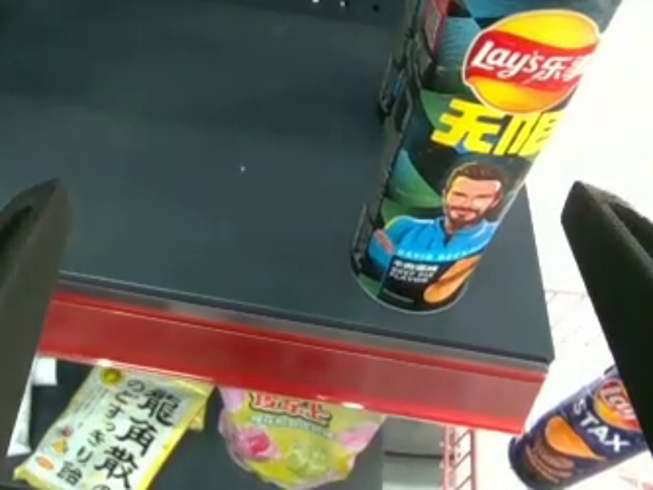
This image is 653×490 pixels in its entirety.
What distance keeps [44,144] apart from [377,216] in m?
0.217

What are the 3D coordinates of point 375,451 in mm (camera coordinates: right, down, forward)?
(49, 222, 714)

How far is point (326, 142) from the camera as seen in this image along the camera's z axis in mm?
418

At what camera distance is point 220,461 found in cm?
68.4

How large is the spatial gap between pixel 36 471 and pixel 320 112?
1.526ft

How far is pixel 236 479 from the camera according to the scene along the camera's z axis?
67.7 centimetres

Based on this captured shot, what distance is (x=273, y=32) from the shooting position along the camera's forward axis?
49.3cm

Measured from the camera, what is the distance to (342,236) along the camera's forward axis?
1.206 ft

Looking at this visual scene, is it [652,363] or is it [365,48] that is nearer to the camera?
[652,363]

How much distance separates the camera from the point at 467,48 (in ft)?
0.722

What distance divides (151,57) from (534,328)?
310 millimetres

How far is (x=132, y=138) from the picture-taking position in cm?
39.5

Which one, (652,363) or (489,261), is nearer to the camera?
(652,363)

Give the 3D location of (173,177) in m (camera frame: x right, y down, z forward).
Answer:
(-0.092, -0.040, 0.379)

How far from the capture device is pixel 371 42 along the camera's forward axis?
50.2 cm

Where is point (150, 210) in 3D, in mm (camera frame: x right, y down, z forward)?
(-101, -19, 360)

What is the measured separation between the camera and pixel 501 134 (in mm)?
244

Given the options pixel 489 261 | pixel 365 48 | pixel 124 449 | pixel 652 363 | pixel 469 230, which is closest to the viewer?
pixel 652 363

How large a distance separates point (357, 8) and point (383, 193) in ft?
0.872

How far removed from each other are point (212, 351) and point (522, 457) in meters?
0.394

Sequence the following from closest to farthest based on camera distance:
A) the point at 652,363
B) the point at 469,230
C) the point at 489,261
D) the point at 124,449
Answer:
the point at 652,363 → the point at 469,230 → the point at 489,261 → the point at 124,449

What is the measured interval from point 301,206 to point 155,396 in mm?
398
